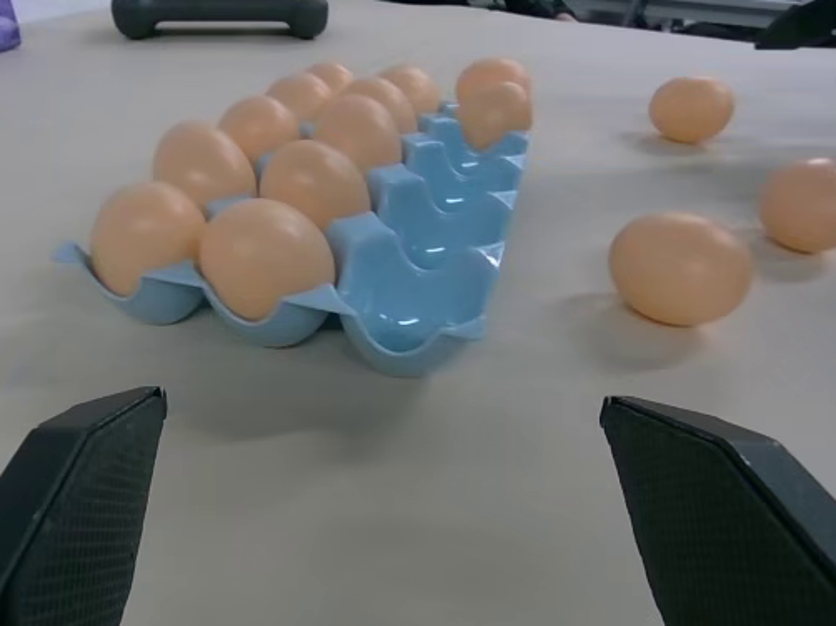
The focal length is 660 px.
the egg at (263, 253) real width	3.7 centimeters
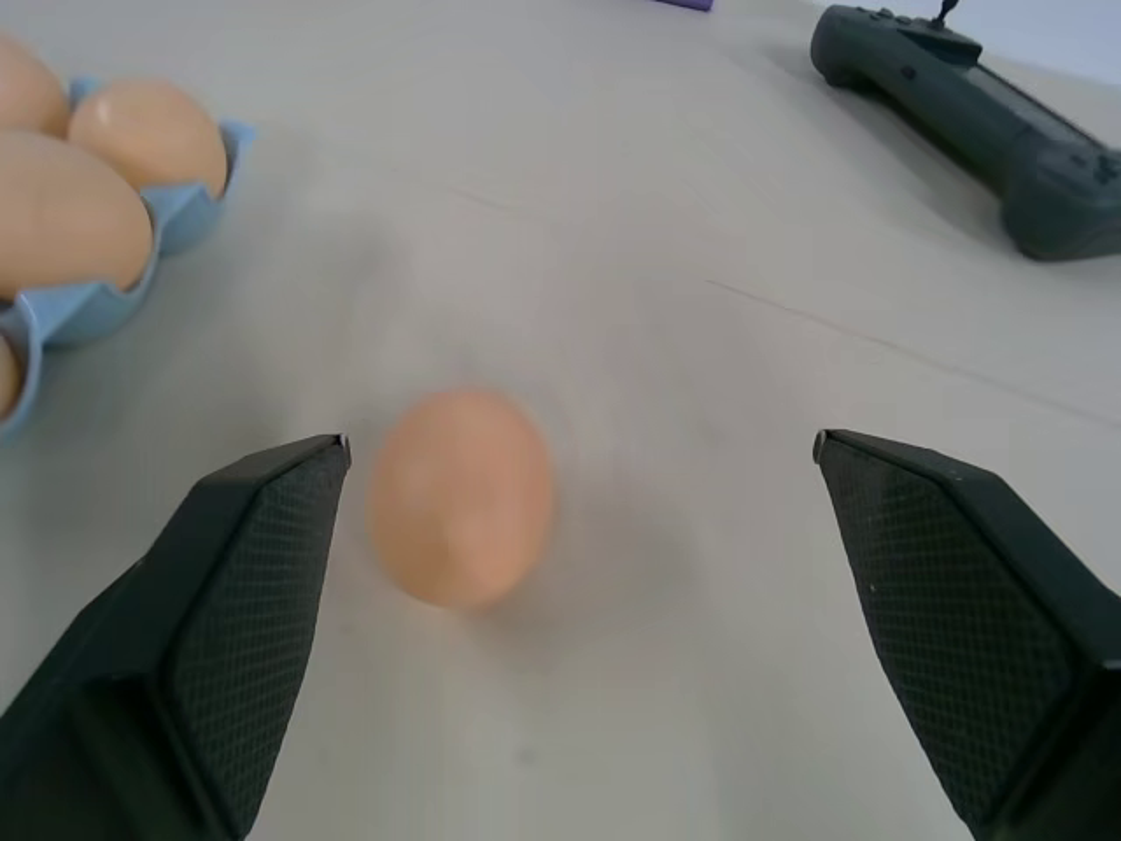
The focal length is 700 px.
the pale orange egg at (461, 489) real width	3.9 centimeters
